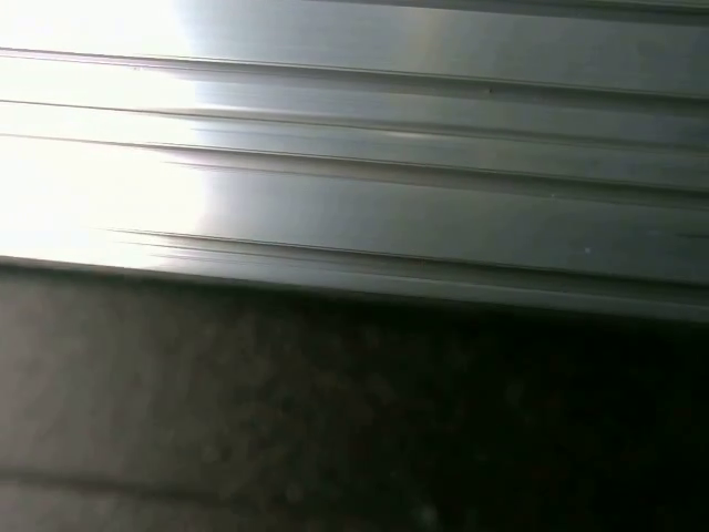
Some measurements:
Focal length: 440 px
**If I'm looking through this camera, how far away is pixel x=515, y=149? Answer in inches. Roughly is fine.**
7

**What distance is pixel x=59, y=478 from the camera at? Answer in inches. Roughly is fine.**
7

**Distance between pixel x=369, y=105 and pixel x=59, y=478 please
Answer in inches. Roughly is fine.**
8

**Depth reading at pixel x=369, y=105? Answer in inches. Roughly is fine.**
8

